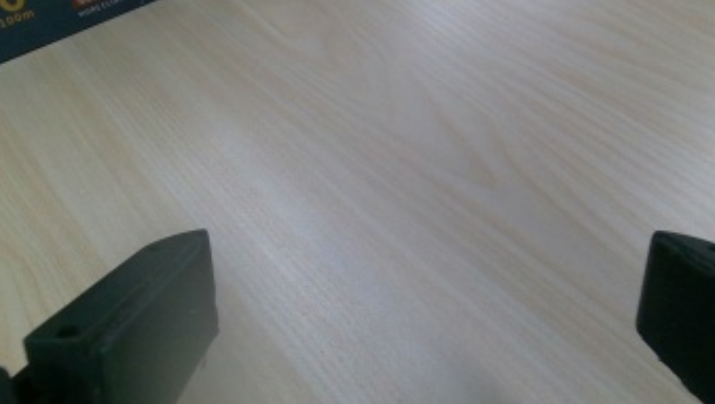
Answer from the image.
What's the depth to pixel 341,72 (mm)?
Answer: Looks like 224 millimeters.
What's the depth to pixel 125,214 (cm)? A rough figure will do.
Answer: It's about 18 centimeters away.
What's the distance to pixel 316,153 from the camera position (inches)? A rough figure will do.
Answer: That's 8 inches.
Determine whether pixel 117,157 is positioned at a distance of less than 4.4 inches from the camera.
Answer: No
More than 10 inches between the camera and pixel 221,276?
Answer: No
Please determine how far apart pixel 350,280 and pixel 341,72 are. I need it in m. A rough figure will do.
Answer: 0.11 meters or so.
